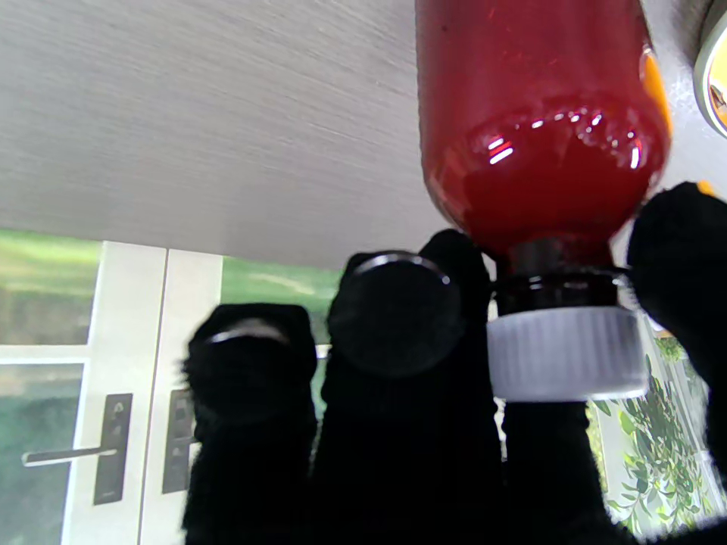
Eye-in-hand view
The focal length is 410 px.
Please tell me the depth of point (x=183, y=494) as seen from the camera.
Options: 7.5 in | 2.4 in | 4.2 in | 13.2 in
13.2 in
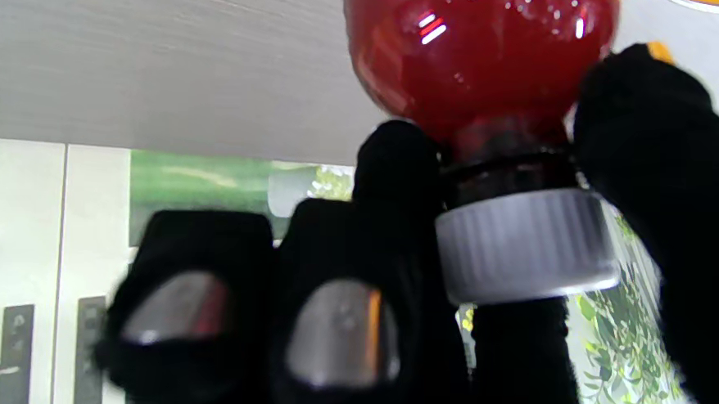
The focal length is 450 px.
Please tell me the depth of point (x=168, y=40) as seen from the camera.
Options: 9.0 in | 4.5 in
9.0 in
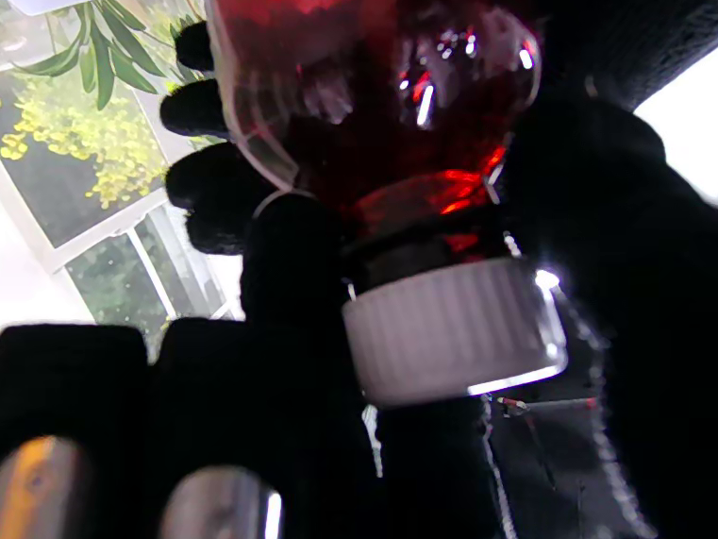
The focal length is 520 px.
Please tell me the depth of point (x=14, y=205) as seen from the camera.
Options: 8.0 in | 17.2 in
17.2 in
